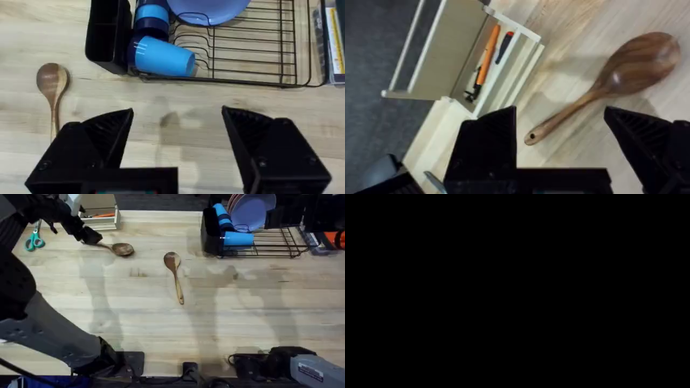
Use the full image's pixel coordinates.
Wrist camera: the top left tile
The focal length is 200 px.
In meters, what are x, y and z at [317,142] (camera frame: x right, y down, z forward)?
(0.316, 0.108, 0.437)

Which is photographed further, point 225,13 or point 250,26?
point 250,26

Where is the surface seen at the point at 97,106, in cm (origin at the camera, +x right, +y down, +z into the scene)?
(-17.8, 2.9, 45.7)

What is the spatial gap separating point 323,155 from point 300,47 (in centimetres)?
25.3

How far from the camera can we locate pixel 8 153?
0.44 meters

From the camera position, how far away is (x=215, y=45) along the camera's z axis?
1.563 ft

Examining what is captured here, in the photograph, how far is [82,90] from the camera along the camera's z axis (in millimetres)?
464

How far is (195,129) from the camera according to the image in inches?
17.54

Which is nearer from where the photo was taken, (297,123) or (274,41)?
(297,123)

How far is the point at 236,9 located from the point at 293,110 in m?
0.26

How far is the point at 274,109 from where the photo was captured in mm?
450

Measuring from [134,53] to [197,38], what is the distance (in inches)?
6.95

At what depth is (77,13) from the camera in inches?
19.50

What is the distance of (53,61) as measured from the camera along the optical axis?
0.48 m

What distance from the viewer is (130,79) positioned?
1.528 ft

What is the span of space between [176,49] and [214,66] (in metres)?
0.14
